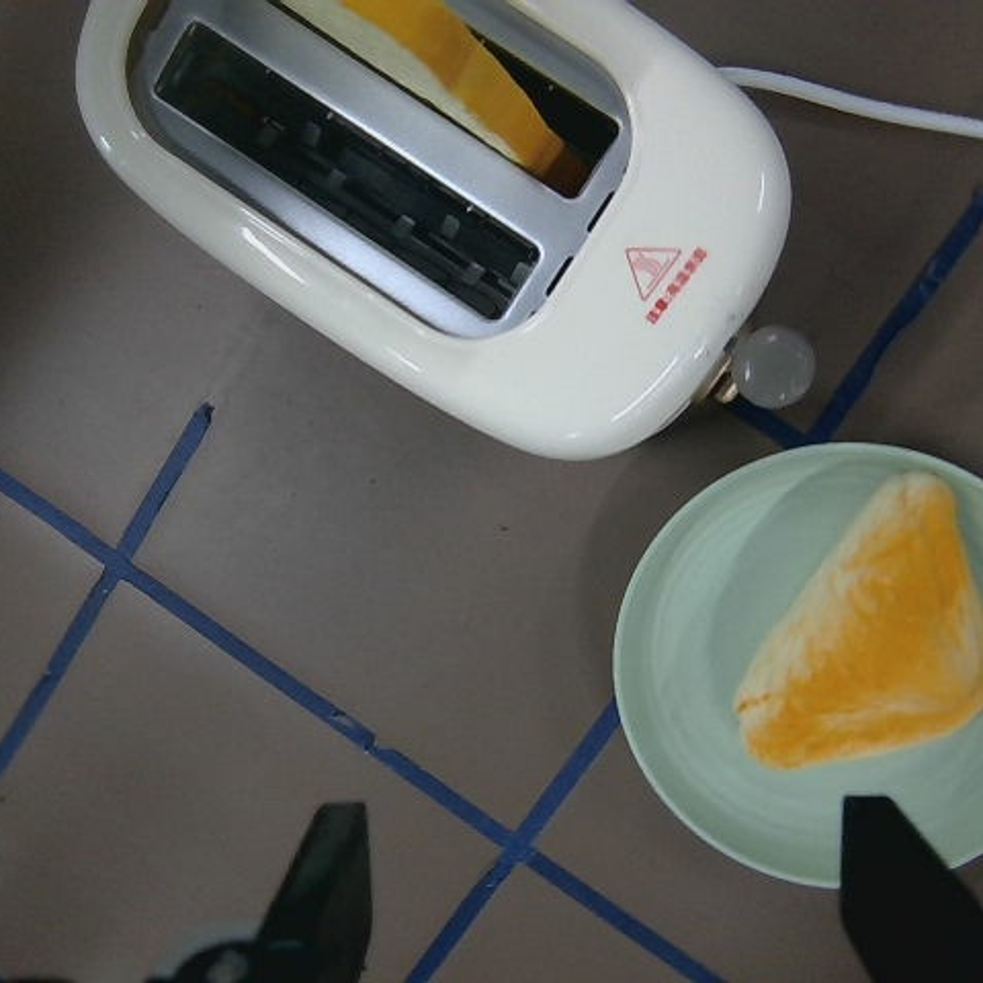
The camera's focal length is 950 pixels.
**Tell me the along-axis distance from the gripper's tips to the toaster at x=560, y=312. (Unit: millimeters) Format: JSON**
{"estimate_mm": 126}

